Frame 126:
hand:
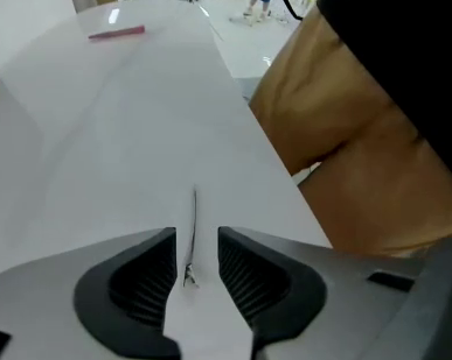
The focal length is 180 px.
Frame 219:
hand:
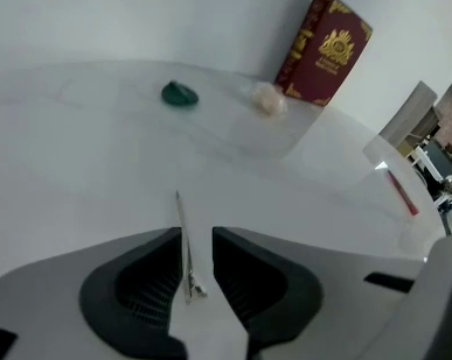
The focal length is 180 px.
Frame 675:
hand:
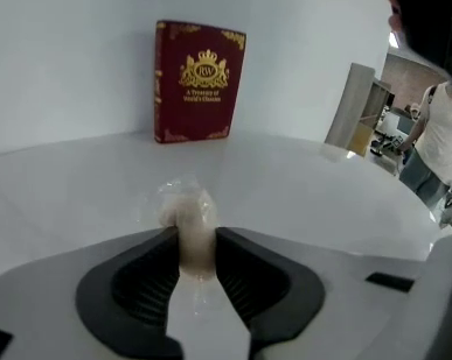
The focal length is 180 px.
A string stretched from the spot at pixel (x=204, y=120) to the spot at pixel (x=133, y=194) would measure 19.8 cm.
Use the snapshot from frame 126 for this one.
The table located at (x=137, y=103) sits 18.6 cm from the camera.
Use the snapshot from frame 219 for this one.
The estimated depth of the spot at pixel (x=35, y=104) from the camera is 13.8 cm.
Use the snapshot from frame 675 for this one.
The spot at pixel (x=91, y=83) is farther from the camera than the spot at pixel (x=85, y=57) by 3.3 cm.
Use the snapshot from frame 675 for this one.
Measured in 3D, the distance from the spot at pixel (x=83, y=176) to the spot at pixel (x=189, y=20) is 34.4 cm.
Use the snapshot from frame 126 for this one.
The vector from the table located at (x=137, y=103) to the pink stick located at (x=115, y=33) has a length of 23.3 cm.
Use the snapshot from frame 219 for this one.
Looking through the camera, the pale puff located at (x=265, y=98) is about 27.8 cm away.
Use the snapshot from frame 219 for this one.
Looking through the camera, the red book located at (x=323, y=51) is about 28.6 cm away.
